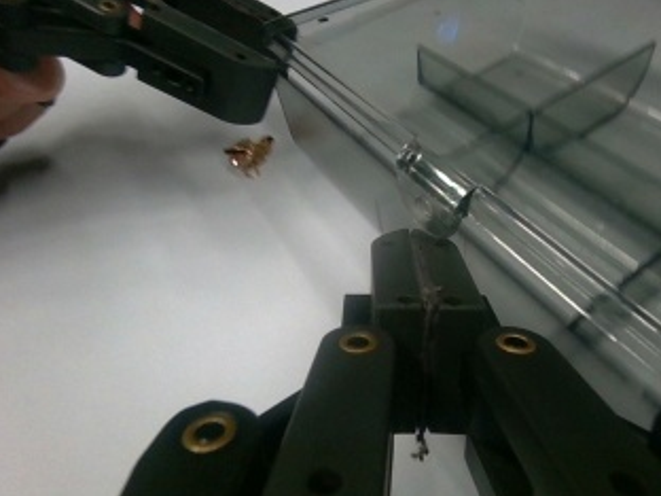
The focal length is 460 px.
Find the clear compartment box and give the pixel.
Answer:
[602,176]

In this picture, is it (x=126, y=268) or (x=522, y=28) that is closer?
(x=126, y=268)

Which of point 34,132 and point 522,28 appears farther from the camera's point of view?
point 34,132

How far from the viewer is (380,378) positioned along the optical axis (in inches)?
2.42

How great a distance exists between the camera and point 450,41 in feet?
0.60

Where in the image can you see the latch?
(435,196)

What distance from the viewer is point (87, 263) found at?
0.585 ft

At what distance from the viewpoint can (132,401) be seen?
0.452 feet

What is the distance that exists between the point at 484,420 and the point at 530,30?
18.5 cm

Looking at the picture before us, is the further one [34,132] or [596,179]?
[34,132]

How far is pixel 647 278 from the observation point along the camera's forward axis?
12.1 cm

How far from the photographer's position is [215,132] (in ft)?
0.71

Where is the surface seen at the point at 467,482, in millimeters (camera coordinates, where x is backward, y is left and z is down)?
(-98, -30, 51)

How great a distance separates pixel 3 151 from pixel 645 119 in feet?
0.95

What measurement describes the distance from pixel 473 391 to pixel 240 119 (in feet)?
0.35

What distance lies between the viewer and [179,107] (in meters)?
0.24

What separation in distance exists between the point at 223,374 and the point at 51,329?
0.222ft

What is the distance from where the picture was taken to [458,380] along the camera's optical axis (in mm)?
74

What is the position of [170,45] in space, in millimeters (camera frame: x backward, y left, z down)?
(-133, 45, -57)
